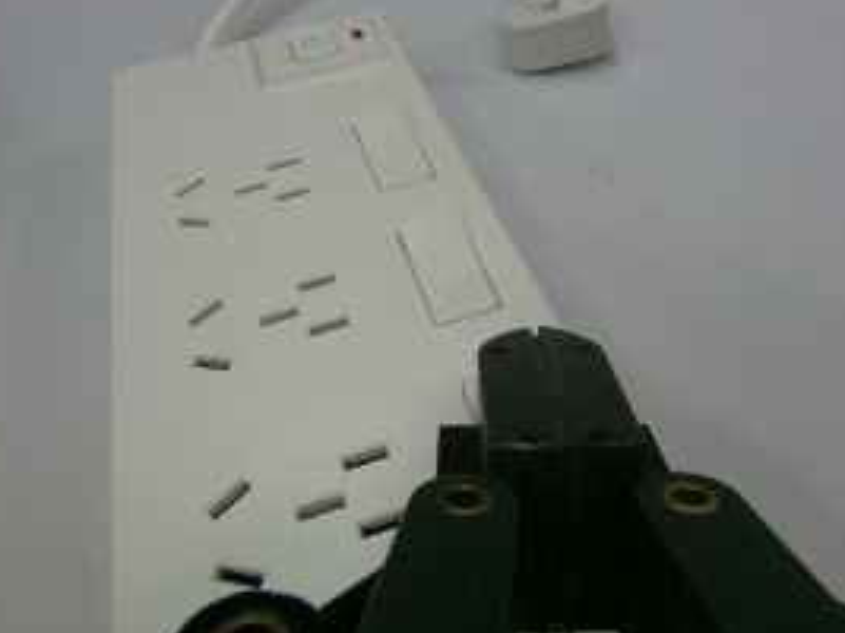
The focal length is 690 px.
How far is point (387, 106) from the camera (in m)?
0.182
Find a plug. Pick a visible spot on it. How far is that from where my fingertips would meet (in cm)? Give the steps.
Where the fingertips would meet: at (528, 384), depth ≈ 11.2 cm
Plug: at (561, 33), depth ≈ 21.9 cm
Ahead = object depth - fingertip depth = 21.9 - 11.2 = 10.7 cm
Right of the fingertips ≈ 1.9 cm
Down from the fingertips ≈ -10.6 cm
Total distance = √(ahead² + right² + down²) = √(10.7² + 1.9² + (-10.6)²) = 15.2 cm
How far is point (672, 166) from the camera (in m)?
0.196
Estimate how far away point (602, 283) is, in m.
0.170
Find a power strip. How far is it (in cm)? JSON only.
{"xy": [318, 270], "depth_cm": 14.4}
